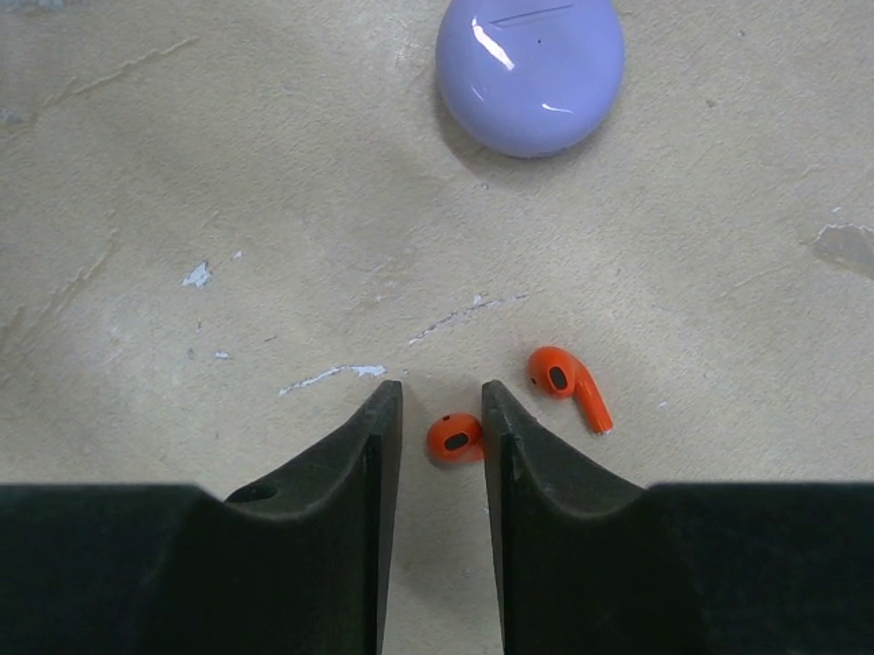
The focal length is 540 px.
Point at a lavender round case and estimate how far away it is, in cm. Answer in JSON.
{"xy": [529, 68], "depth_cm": 13.2}
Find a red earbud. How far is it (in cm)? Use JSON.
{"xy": [560, 374], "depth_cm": 14.6}
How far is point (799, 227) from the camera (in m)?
0.161
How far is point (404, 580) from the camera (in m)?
0.156
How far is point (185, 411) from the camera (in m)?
0.149
